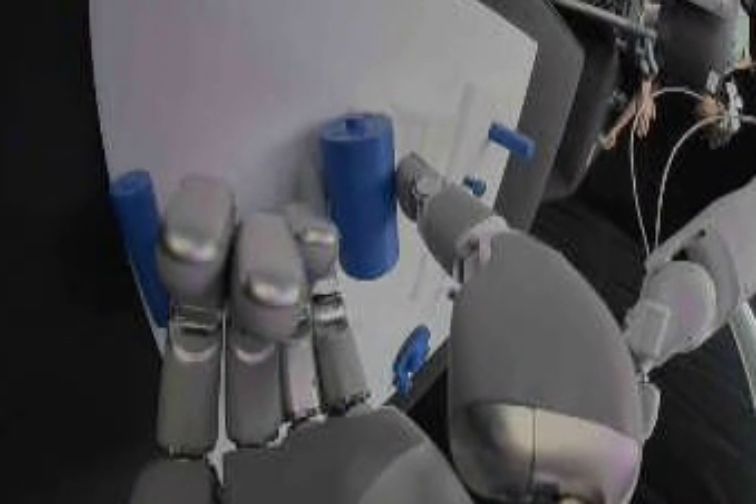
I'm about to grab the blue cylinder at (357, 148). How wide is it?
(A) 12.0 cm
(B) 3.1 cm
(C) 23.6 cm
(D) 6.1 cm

B

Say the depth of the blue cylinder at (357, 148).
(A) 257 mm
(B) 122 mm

B

